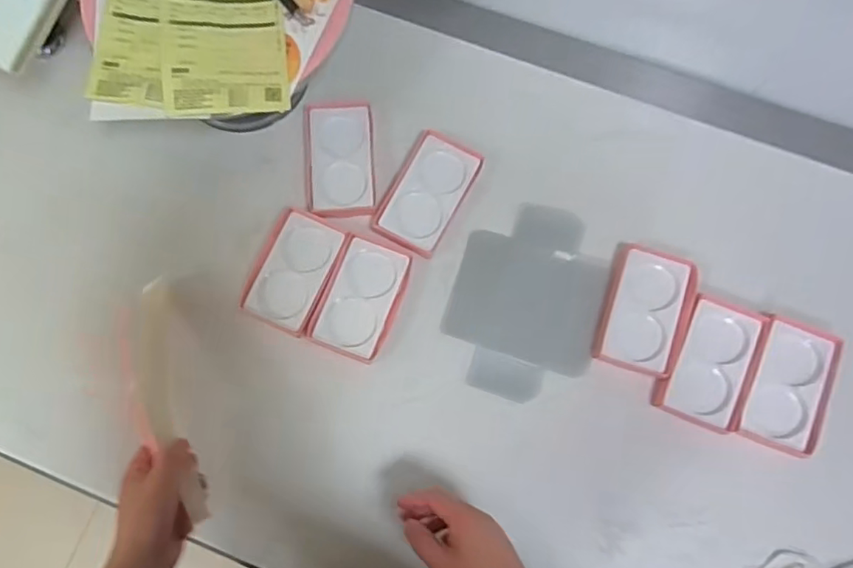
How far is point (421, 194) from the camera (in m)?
0.67
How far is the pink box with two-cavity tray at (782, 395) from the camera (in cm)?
63.1
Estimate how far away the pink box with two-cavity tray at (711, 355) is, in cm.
64.3
